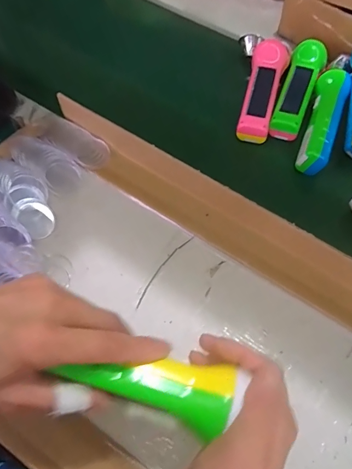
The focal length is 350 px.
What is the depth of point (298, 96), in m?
0.495
